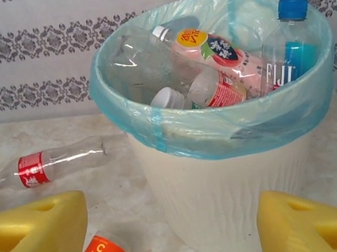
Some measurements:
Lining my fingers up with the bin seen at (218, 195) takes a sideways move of 5 cm to the right.
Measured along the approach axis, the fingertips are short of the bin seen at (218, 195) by 20 cm.
